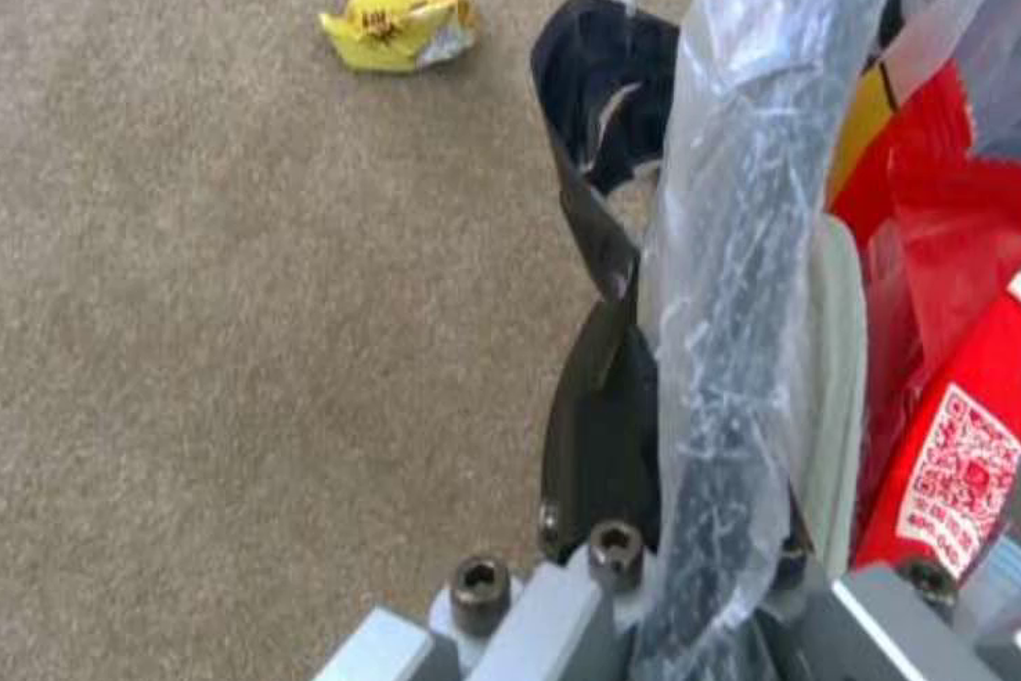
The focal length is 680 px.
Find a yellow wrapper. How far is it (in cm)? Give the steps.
Position in the image: (408, 24)
Edges: (324, 29), (475, 21)
Span in the image = sqrt((475 - 324)**2 + (29 - 21)**2) = 151 px
Real span ~ 9.5 cm
Depth = focal length * real span / span in the image = 680 * 9.5 / 151 = 42.8 cm
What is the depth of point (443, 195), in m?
0.433
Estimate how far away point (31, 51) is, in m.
0.398
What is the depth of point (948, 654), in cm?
7.6
